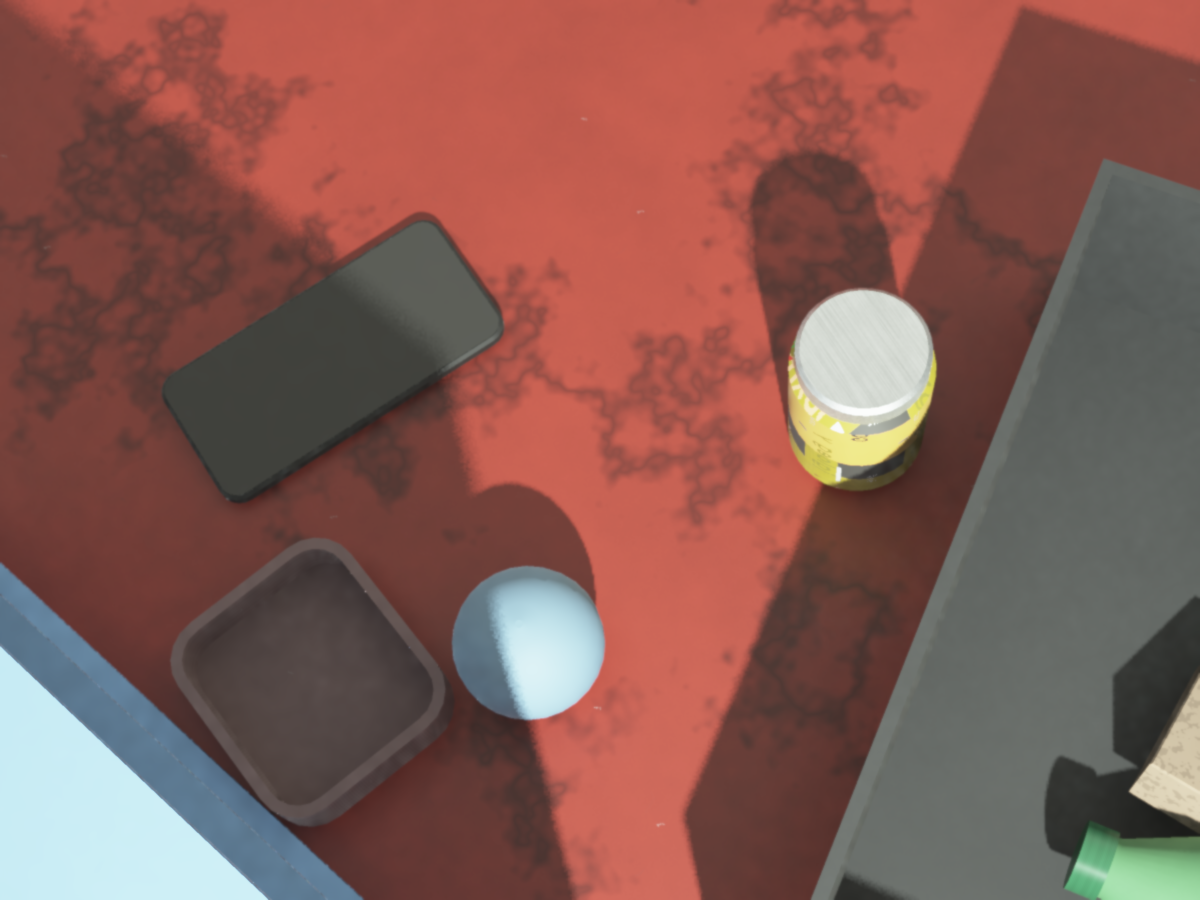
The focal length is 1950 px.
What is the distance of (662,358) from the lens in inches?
36.56

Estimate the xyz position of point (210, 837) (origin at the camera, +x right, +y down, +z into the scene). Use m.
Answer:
(-0.140, 0.139, 0.703)

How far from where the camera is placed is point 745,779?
0.86 m

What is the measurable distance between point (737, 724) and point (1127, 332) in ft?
0.85

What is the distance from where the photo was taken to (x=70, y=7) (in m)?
1.02

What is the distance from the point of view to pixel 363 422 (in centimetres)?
92.4

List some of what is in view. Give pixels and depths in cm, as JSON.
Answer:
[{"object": "tray", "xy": [312, 682], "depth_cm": 88.8}, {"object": "phone", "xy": [332, 360], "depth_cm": 93.4}]

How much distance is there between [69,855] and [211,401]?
1.356 feet

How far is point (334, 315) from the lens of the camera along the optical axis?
94.2 cm

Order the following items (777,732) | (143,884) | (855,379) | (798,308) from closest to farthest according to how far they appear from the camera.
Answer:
(143,884) < (855,379) < (777,732) < (798,308)

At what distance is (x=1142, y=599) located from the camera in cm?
86.7

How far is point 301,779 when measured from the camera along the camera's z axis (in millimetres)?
874

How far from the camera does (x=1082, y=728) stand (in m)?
0.85

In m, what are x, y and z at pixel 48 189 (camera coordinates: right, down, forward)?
(-0.279, -0.132, 0.988)

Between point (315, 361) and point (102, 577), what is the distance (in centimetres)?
14.2

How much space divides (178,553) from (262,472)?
0.06 m

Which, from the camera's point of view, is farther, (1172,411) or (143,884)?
(1172,411)

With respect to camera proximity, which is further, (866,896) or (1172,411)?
(1172,411)
